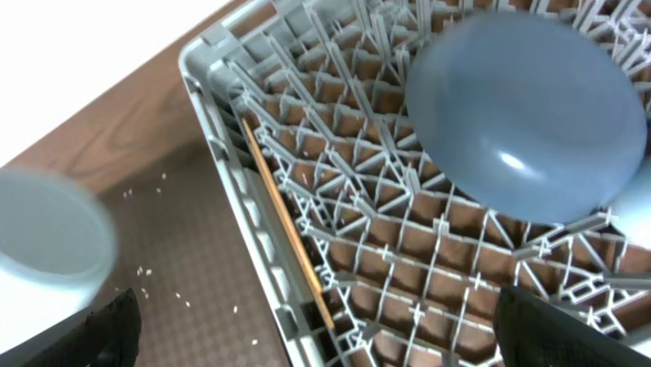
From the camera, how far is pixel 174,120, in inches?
About 21.0 inches from the camera.
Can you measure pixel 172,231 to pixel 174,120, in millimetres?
Estimated: 168 millimetres.
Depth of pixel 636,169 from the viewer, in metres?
About 0.270 metres from the camera.
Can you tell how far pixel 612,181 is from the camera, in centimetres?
About 26.2 centimetres.
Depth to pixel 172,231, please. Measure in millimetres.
I'd say 481 millimetres.
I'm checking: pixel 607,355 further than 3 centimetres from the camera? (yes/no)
yes
